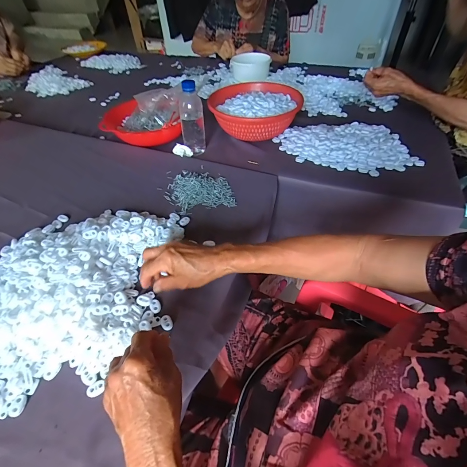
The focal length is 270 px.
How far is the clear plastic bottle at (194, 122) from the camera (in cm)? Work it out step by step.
Opposite edges: (186, 79), (196, 155)
Physical span ≈ 19.6 cm
Span in the image = √((196 − 186)² + (155 − 79)²) = 77 px
Depth = focal length × physical span ÷ span in the image = 270 × 19.6 ÷ 77 = 68.7 cm
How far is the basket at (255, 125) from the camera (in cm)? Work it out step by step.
Opposite edges: (208, 107), (303, 103)
Physical span ≈ 27.8 cm
Span in the image = √((303 − 208)² + (107 − 103)²) = 95 px
Depth = focal length × physical span ÷ span in the image = 270 × 27.8 ÷ 95 = 79.0 cm
